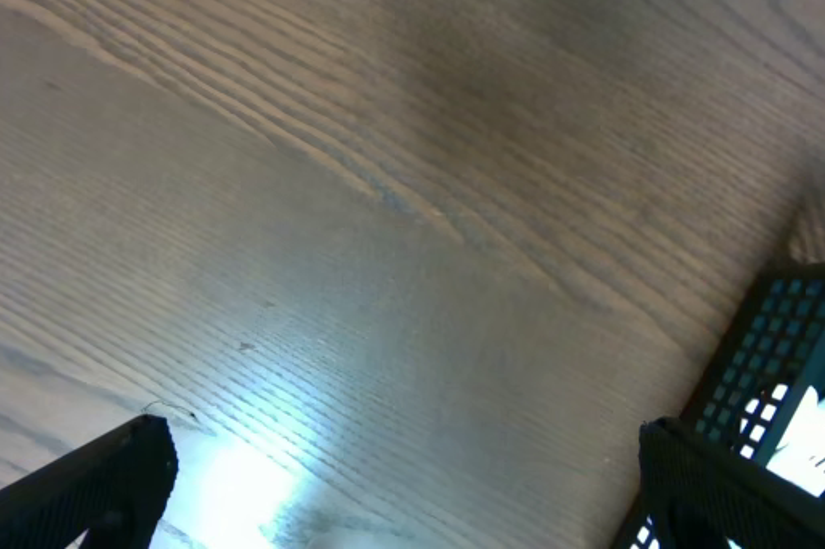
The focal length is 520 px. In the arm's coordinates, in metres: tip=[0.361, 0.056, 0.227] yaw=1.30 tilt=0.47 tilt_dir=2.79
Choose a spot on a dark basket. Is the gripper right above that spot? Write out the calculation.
Dark basket: pixel (817, 334)
Where the gripper would land: (381, 319)
Error right in the image ≈ 0.221 m
Error up in the image ≈ 0.001 m
Image right, in the arm's axes = (cos(yaw), sin(yaw)) = (cos(1.30), sin(1.30)) = (0.267, 0.964)
Image up, in the arm's axes = (-sin(yaw), cos(yaw)) = (-0.964, 0.267)
Move = error right · image right + error up · image up = 0.221 · (0.267, 0.964) + 0.001 · (-0.964, 0.267) = (0.058, 0.213) m
New position = tip + move = (0.361, 0.056) + (0.058, 0.213) = (0.419, 0.269) m
Distance to move = √(0.058² + 0.213²) = 0.221 m
Lined up (within 0.02 m)? 0.221 ≥ 0.02, so no
